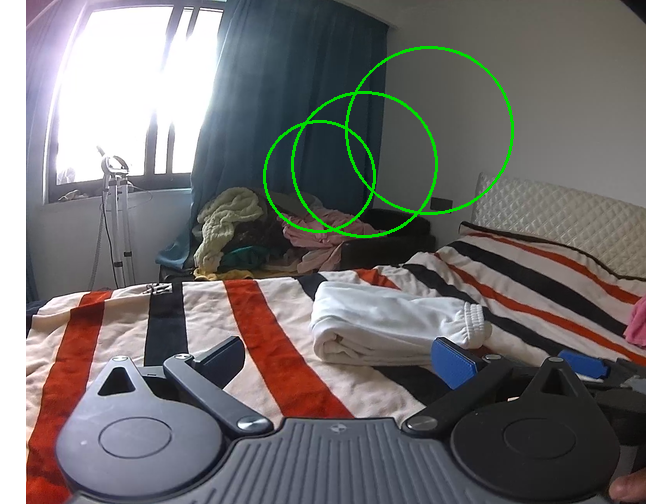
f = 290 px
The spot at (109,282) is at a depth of 1.3 metres.
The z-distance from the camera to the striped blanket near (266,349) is 0.5 metres.
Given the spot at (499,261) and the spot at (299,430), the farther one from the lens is the spot at (499,261).
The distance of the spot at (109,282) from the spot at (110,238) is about 0.3 metres.
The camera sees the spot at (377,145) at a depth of 2.2 metres.
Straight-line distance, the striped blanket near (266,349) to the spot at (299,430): 0.5 metres.
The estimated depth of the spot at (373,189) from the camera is 2.3 metres.
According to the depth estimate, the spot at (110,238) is 1.2 metres from the camera.
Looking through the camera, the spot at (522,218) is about 1.3 metres away.
